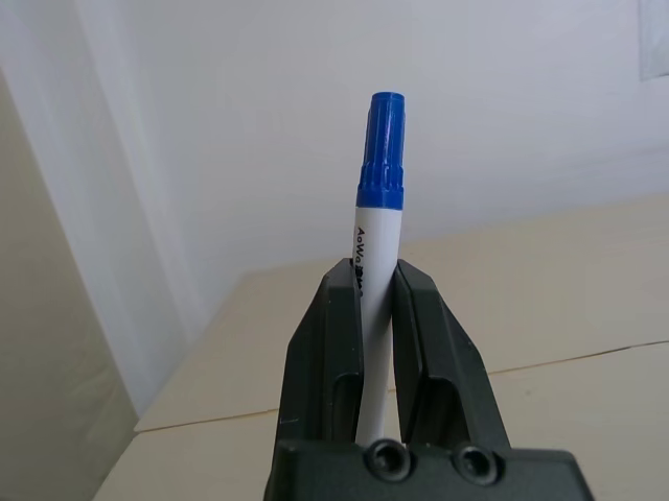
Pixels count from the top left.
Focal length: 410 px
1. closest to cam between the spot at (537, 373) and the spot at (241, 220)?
spot at (537, 373)
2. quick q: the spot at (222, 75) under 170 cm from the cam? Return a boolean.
true
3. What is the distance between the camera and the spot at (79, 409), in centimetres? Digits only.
84.6
